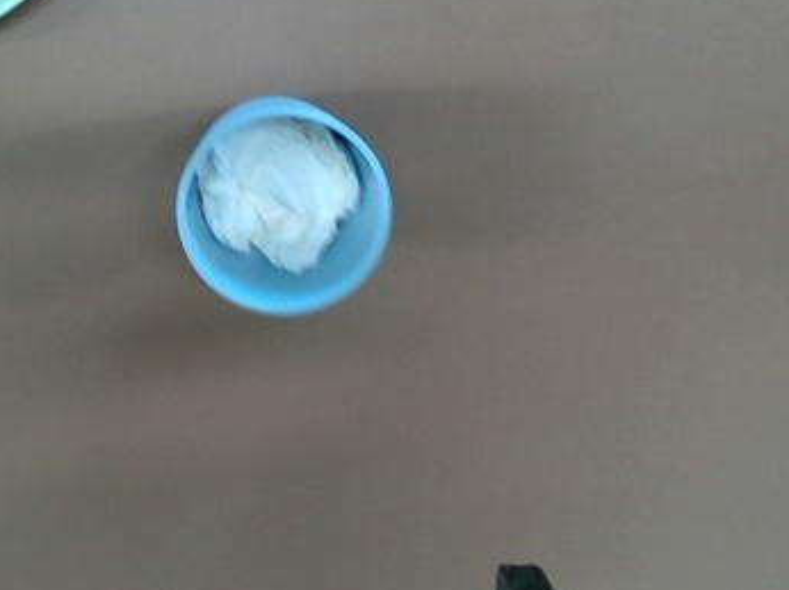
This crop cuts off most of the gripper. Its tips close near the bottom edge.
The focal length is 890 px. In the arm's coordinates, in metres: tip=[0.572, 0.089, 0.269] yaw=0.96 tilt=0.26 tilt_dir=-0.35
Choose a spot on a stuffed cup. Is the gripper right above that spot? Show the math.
Stuffed cup: at (283, 206)
Going straight down, the gripper lands at: (232, 225)
Gap right in the picture ≈ 0.022 m
Gap up in the picture ≈ 0.007 m
Picture right, in the arm's axes = (cos(yaw), sin(yaw)) = (cos(0.96), sin(0.96)) = (0.574, 0.819)
Picture up, in the arm's axes = (-sin(yaw), cos(yaw)) = (-0.819, 0.574)
Move = gap right × picture right + gap up × picture up = 0.022 × (0.574, 0.819) + 0.007 × (-0.819, 0.574) = (0.007, 0.022) m
Goal = tip + move = (0.572, 0.089) + (0.007, 0.022) = (0.579, 0.111) m
Distance to move = √(0.007² + 0.022²) = 0.023 m
Lined up (within 0.02 m)? 0.023 ≥ 0.02, so no
